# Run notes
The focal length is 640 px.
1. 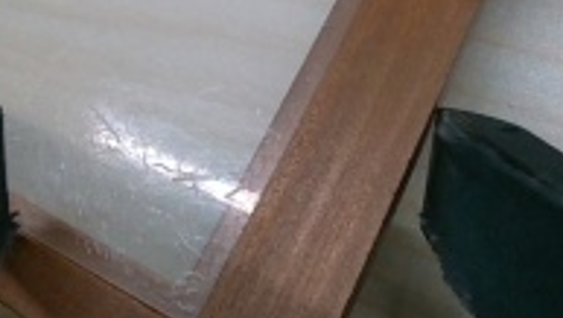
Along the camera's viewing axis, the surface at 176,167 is 14.7cm out.
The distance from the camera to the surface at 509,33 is 14.1cm.
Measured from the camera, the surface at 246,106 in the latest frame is 14.8cm away.
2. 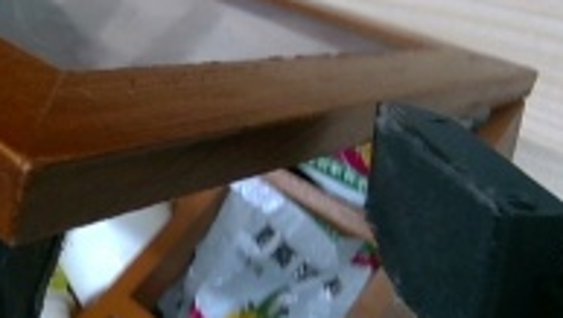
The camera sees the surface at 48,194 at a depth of 6.1cm.
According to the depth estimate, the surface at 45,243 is 7.7cm from the camera.
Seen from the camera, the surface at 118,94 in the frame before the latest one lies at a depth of 15.5cm.
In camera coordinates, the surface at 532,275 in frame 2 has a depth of 7.7cm.
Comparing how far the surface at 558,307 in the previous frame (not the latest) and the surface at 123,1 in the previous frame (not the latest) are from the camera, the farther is the surface at 123,1 in the previous frame (not the latest).
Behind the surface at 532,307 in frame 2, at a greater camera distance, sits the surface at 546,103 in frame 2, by 20.2cm.
